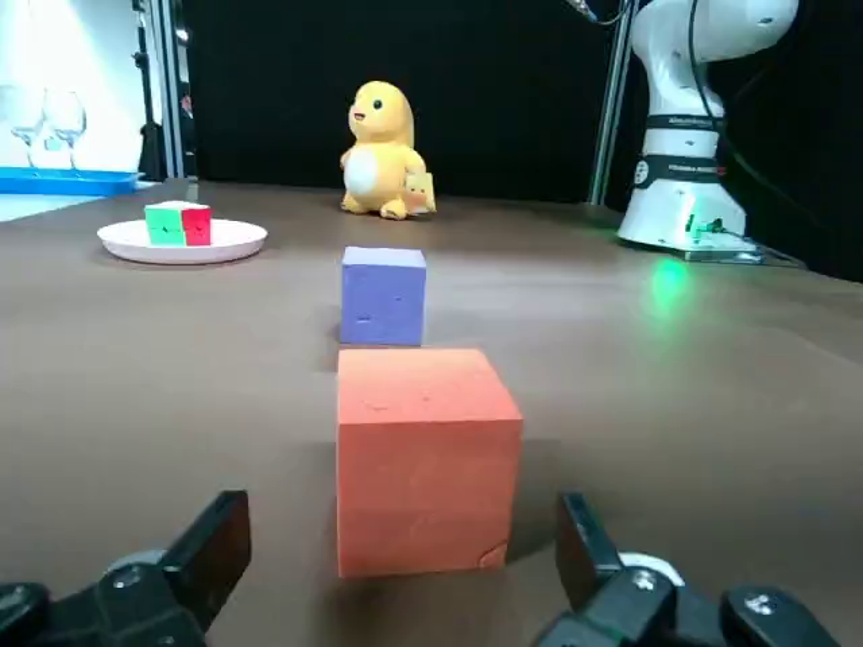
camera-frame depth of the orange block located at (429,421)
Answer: 16.7 centimetres
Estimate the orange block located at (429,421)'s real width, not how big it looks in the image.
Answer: 6.0 centimetres
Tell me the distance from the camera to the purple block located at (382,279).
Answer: 37.2 centimetres
